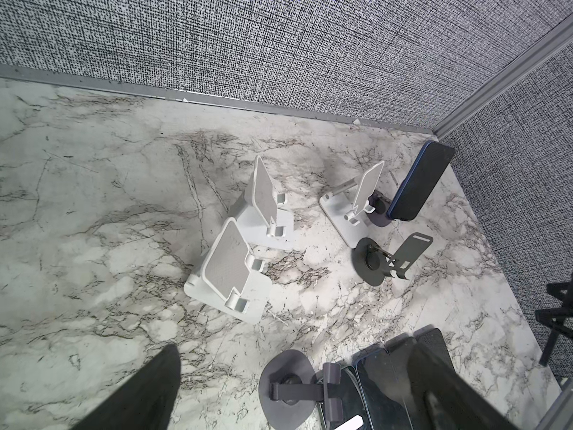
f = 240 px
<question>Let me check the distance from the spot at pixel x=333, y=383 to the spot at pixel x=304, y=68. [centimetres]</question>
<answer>Estimated: 51.7 cm.</answer>
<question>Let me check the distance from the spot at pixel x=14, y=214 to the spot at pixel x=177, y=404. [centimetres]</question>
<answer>Estimated: 26.9 cm.</answer>
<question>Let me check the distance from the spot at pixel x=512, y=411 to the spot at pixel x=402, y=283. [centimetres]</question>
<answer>Estimated: 32.8 cm.</answer>
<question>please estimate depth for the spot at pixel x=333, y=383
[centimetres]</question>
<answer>Roughly 29.6 cm.</answer>
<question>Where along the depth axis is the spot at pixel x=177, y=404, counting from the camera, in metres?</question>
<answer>It's 0.268 m away.</answer>
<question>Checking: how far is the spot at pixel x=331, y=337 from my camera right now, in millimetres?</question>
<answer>It's 368 mm away.</answer>
